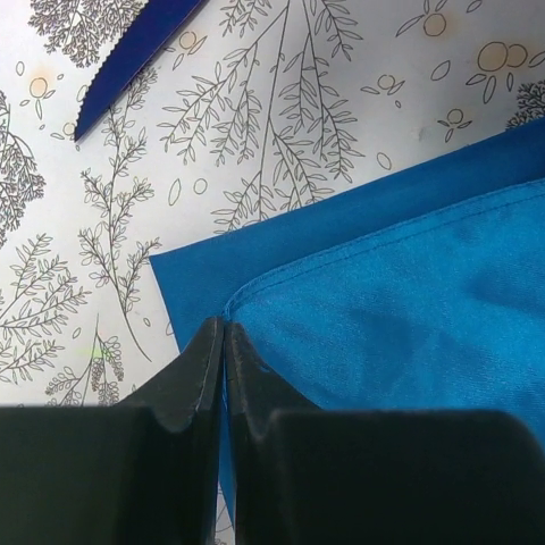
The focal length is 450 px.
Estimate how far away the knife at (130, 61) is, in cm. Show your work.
True size ≈ 1.5 cm
Endpoints: (114, 47), (140, 70)
Size in pixels = √((140 - 114)² + (70 - 47)²) = 35 px
Depth = focal length × true size / size in pixels = 450 × 1.5 / 35 = 19.3 cm
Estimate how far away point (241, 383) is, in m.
0.090
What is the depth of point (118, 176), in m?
0.192
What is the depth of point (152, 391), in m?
0.085
